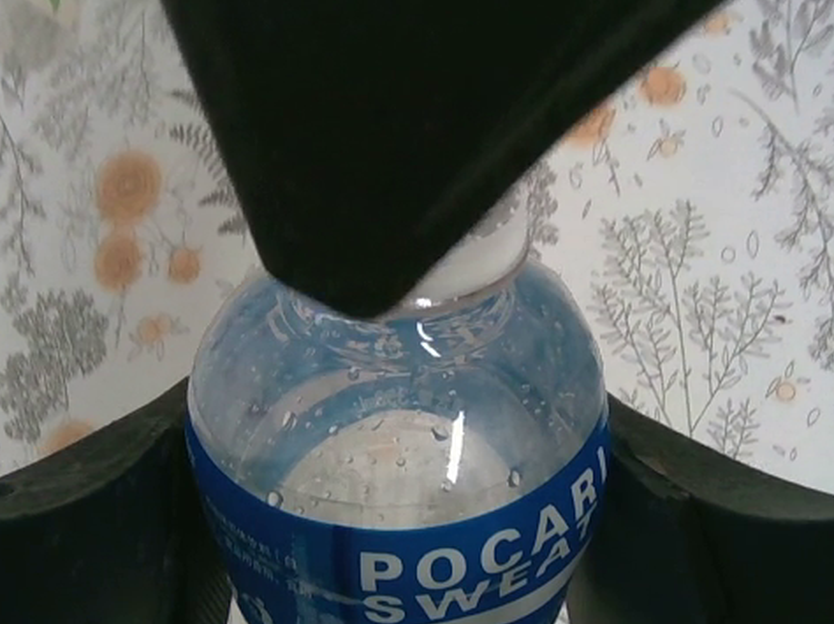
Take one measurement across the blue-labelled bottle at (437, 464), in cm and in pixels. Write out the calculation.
Actual span ≈ 5.3 cm
Edge pixels: (201, 492), (608, 444)
Span in pixels = sqrt((608 - 201)^2 + (492 - 444)^2) = 410 px
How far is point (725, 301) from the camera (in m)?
0.301
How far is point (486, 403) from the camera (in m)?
0.082
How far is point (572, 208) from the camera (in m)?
0.320
